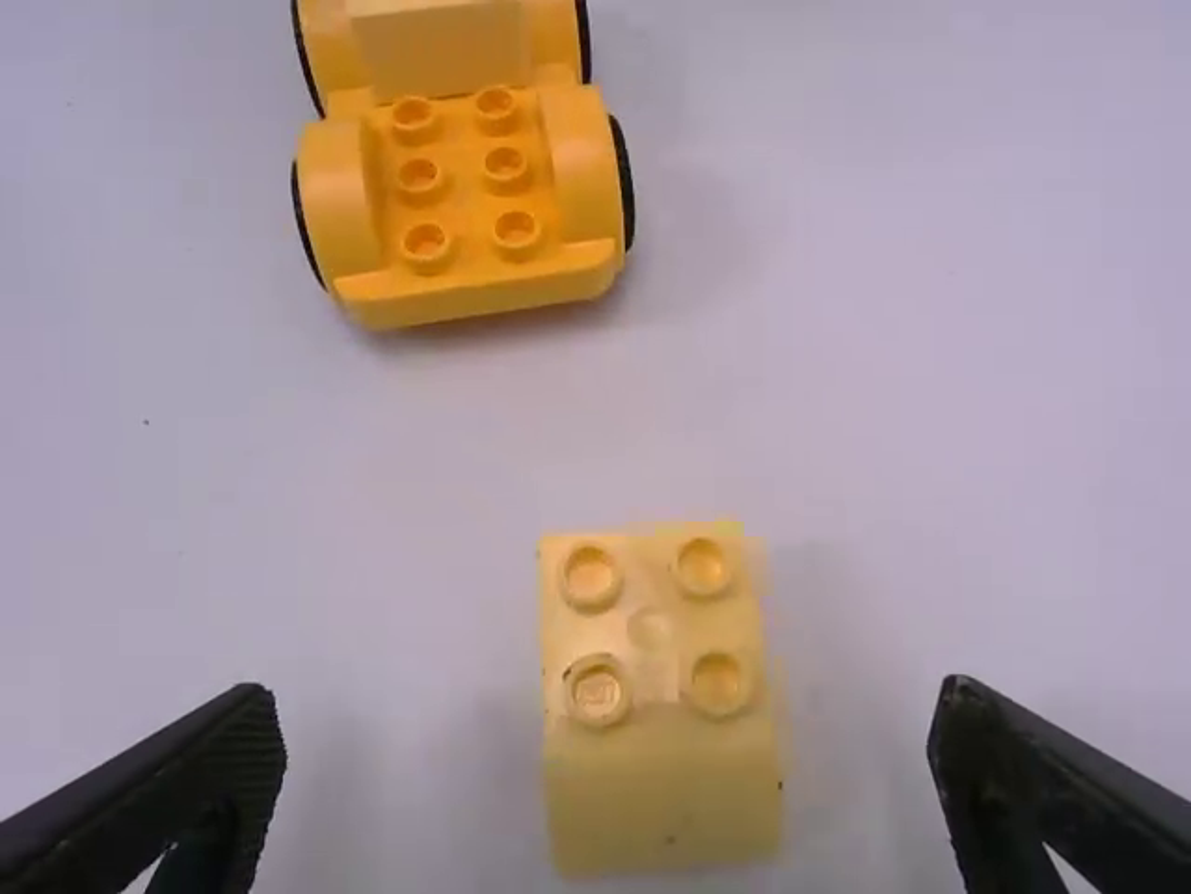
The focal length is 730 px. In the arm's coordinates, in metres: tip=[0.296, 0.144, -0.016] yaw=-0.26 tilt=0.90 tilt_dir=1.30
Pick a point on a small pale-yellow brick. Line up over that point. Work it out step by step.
Small pale-yellow brick: pixel (661, 699)
Where the gripper would land: (603, 723)
Error right in the image ≈ 0.007 m
Error up in the image ≈ 0.003 m
Image right, in the arm's axes = (cos(yaw), sin(yaw)) = (cos(-0.26), sin(-0.26)) = (0.966, -0.257)
Image up, in the arm's axes = (-sin(yaw), cos(yaw)) = (0.257, 0.966)
Move = error right · image right + error up · image up = 0.007 · (0.966, -0.257) + 0.003 · (0.257, 0.966) = (0.008, 0.001) m
Target = tip + move = (0.296, 0.144) + (0.008, 0.001) = (0.304, 0.145) m
Length of the move = √(0.008² + 0.001²) = 0.008 m
Already lined up (within 0.02 m)? 0.008 < 0.02, so yes
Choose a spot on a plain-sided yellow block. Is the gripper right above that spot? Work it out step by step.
Plain-sided yellow block: pixel (441, 41)
Where the gripper would land: (603, 723)
Error right in the image ≈ -0.030 m
Error up in the image ≈ 0.119 m
Image right, in the arm's axes = (cos(yaw), sin(yaw)) = (cos(-0.26), sin(-0.26)) = (0.966, -0.257)
Image up, in the arm's axes = (-sin(yaw), cos(yaw)) = (0.257, 0.966)
Move = error right · image right + error up · image up = -0.030 · (0.966, -0.257) + 0.119 · (0.257, 0.966) = (0.002, 0.123) m
Target = tip + move = (0.296, 0.144) + (0.002, 0.123) = (0.298, 0.267) m
Length of the move = √(0.002² + 0.123²) = 0.123 m
Lined up (within 0.02 m)? 0.123 ≥ 0.02, so no
